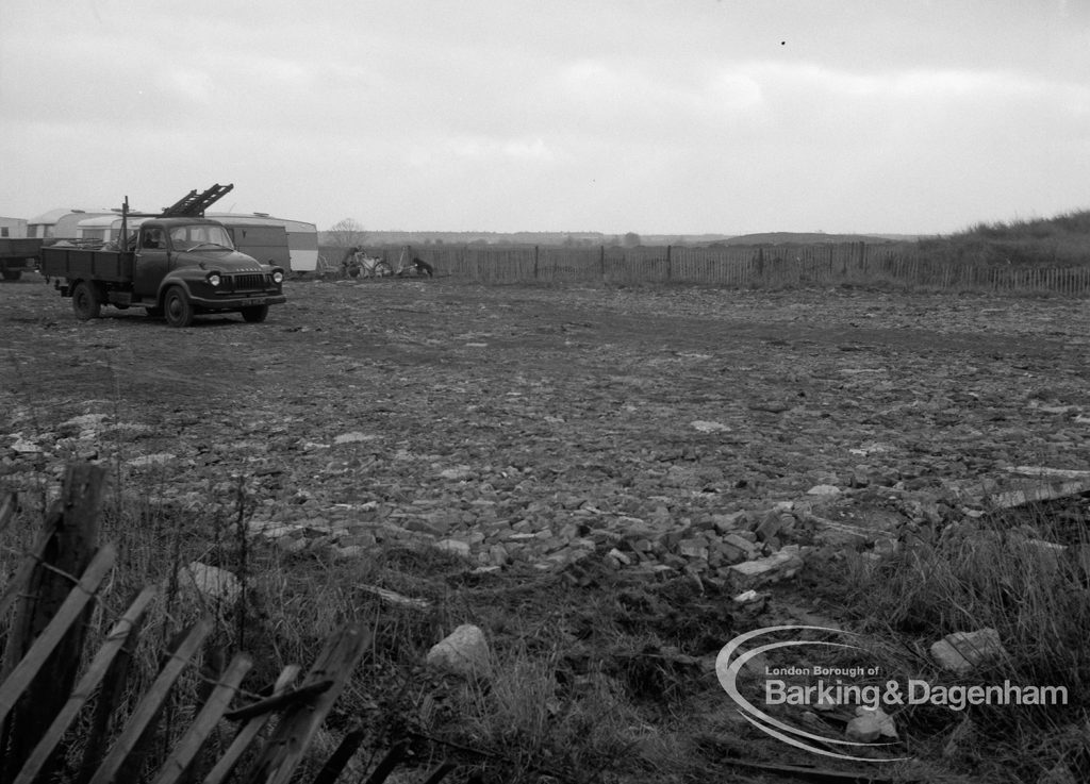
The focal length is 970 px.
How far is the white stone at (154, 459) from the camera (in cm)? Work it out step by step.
Opposite edges: (126, 463), (176, 457)
Physical size ~ 31.9 cm
Apparent size = sqrt((176 - 126)**2 + (463 - 457)**2) = 50 px
Distance = focal length * physical size / apparent size = 970 * 31.9 / 50 = 618.9 cm
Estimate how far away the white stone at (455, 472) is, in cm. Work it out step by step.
Opposite edges: (439, 473), (471, 472)
Physical size ~ 19.5 cm
Apparent size = sqrt((471 - 439)**2 + (473 - 472)**2) = 32 px
Distance = focal length * physical size / apparent size = 970 * 19.5 / 32 = 591.1 cm
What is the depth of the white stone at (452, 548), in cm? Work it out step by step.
Opposite edges: (435, 543), (470, 551)
Physical size ~ 16.6 cm
Apparent size = sqrt((470 - 435)**2 + (551 - 543)**2) = 36 px
Distance = focal length * physical size / apparent size = 970 * 16.6 / 36 = 447.3 cm
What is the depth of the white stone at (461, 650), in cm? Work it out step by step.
Opposite edges: (425, 656), (490, 656)
Physical size ~ 22.8 cm
Apparent size = 490 - 425 = 65 px
Distance = focal length * physical size / apparent size = 970 * 22.8 / 65 = 340.2 cm
